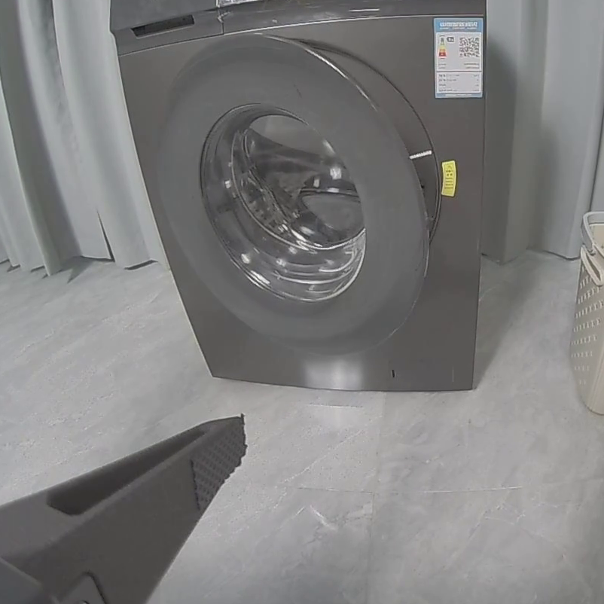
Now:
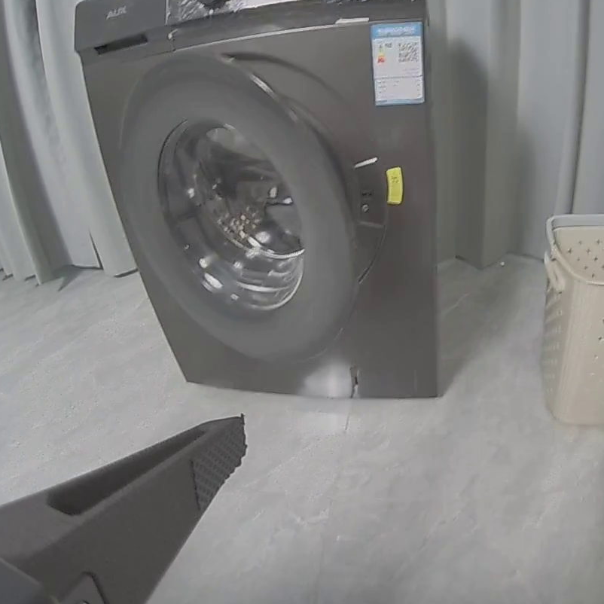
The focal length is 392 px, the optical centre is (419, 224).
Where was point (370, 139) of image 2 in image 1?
[427, 132]
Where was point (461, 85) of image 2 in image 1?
[492, 82]
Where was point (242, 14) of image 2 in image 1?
[299, 0]
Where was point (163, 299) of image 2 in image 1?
[196, 292]
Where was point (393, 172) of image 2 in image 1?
[448, 165]
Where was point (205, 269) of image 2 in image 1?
[247, 262]
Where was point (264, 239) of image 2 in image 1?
[307, 232]
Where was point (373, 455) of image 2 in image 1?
[412, 448]
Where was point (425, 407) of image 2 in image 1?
[460, 399]
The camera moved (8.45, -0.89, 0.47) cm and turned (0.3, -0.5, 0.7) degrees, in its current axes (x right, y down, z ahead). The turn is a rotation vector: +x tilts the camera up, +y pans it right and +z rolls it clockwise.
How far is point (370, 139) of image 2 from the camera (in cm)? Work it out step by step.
In image 1: (427, 132)
Lens distortion: small
Without the rotation = (427, 132) rotated by (-0.3, 0.5, -0.7) degrees = (429, 134)
Disparity in x = 429 - 370 = 59 px
Pixels from centre = 429 - 419 = 10 px
Depth = (focal length * move right - pixels from centre * move ahead) / disparity = (392 * 8.45 - 10 * 0.47) / 59 = (3312.4 - 4.7) / 59 = 3307.7 / 59 = 56.1 cm
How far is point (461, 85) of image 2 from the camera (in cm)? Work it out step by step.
In image 1: (492, 82)
Lens distortion: too large to triangulate
Depth ≈ 105.7 cm
